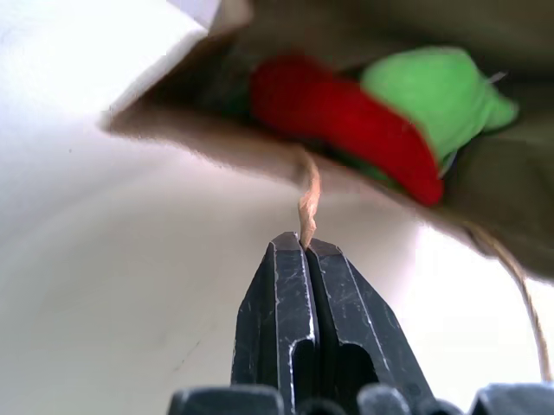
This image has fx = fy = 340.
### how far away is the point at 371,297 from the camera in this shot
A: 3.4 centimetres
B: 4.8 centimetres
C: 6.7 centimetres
C

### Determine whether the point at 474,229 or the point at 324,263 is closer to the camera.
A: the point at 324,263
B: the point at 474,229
A

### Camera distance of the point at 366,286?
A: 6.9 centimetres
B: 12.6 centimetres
A

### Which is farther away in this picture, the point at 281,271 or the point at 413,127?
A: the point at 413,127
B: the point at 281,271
A

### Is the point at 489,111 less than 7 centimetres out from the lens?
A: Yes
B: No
B

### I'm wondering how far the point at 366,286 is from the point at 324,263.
1.0 centimetres

